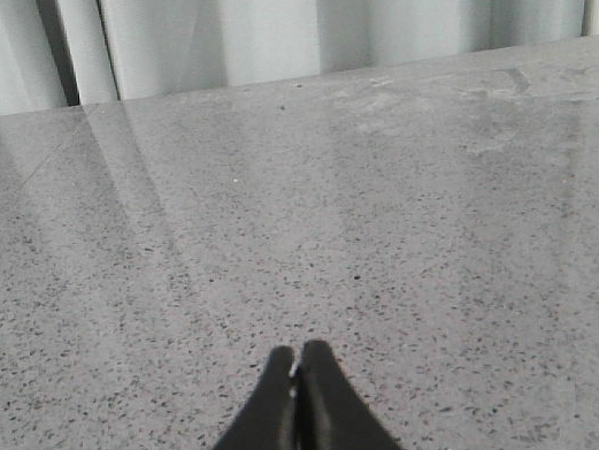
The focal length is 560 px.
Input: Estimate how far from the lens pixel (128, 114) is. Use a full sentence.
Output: Pixel (128, 114) has a depth from the camera of 58.5 centimetres.
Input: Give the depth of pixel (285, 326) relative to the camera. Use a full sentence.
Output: The distance from the camera to pixel (285, 326) is 25.1 centimetres.
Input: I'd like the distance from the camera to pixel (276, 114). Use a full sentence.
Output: The depth of pixel (276, 114) is 53.0 centimetres.
